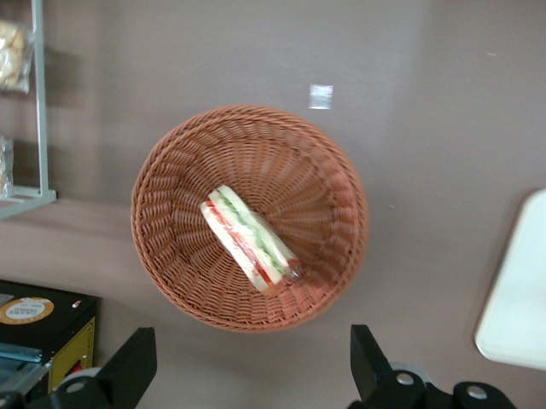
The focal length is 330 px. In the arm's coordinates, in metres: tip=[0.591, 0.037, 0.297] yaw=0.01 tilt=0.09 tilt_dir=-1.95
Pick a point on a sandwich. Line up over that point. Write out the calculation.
Sandwich: pixel (250, 242)
Going straight down, the gripper lands at: (272, 194)
Gap right in the picture ≈ -0.023 m
Gap up in the picture ≈ -0.039 m
Picture right, in the arm's axes = (cos(yaw), sin(yaw)) = (cos(0.01), sin(0.01)) = (1.000, 0.010)
Picture up, in the arm's axes = (-sin(yaw), cos(yaw)) = (-0.010, 1.000)
Move = gap right · picture right + gap up · picture up = -0.023 · (1.000, 0.010) + (-0.039) · (-0.010, 1.000) = (-0.023, -0.039) m
Target = tip + move = (0.591, 0.037) + (-0.023, -0.039) = (0.568, -0.002) m
Length of the move = √((-0.023)² + (-0.039)²) = 0.045 m
Already lined up (within 0.02 m)? 0.045 ≥ 0.02, so no
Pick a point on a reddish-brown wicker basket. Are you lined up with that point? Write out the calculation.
Reddish-brown wicker basket: pixel (170, 256)
Going straight down, the gripper lands at: (272, 194)
Gap right in the picture ≈ -0.142 m
Gap up in the picture ≈ -0.084 m
Picture right, in the arm's axes = (cos(yaw), sin(yaw)) = (cos(0.01), sin(0.01)) = (1.000, 0.010)
Picture up, in the arm's axes = (-sin(yaw), cos(yaw)) = (-0.010, 1.000)
Move = gap right · picture right + gap up · picture up = -0.142 · (1.000, 0.010) + (-0.084) · (-0.010, 1.000) = (-0.141, -0.085) m
Target = tip + move = (0.591, 0.037) + (-0.141, -0.085) = (0.450, -0.048) m
Length of the move = √((-0.141)² + (-0.085)²) = 0.165 m
Lined up (within 0.02 m)? 0.165 ≥ 0.02, so no
